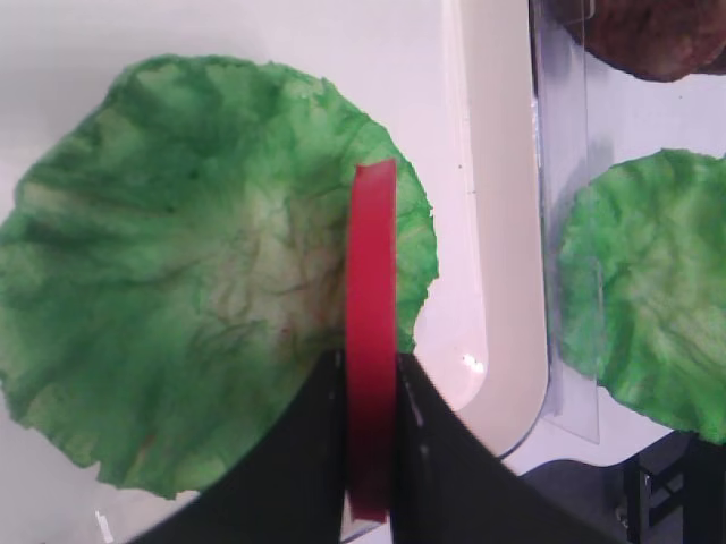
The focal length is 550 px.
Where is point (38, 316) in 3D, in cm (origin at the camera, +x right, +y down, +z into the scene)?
(-7.4, 1.6, 12.7)

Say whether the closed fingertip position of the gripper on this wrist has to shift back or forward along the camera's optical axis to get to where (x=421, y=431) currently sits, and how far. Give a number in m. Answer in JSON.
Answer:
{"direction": "back", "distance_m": 0.037}

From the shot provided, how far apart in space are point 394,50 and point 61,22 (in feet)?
0.317

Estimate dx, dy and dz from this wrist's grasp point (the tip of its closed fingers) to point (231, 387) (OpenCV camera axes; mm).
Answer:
(-38, 11, 33)

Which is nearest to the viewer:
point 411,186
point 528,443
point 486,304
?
point 411,186

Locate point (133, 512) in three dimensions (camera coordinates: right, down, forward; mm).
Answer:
(-68, 79, 165)

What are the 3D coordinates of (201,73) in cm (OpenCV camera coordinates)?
(-3.9, -4.2, 13.5)

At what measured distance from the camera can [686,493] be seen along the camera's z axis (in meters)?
0.355

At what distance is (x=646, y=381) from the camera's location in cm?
24.1

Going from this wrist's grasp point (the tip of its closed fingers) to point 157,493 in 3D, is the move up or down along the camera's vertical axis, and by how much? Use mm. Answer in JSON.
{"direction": "down", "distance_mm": 36}

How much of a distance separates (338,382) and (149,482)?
0.076m

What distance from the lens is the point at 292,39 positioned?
0.549 ft

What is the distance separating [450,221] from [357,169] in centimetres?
9.5

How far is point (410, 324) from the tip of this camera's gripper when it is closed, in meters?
0.061

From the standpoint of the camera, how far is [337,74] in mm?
176

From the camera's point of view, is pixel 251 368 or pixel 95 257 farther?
pixel 251 368

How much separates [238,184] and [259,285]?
28 millimetres

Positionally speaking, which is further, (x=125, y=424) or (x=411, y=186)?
(x=411, y=186)

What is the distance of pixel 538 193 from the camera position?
7.88 inches

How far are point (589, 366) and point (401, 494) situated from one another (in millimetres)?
167

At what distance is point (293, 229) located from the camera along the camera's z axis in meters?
0.155

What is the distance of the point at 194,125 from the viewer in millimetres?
137

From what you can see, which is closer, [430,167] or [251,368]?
[251,368]

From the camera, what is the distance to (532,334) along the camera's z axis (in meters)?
0.216

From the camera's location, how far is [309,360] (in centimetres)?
16.4

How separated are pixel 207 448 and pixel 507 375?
12.4 centimetres

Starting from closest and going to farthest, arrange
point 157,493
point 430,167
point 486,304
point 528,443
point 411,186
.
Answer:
point 157,493
point 411,186
point 430,167
point 486,304
point 528,443
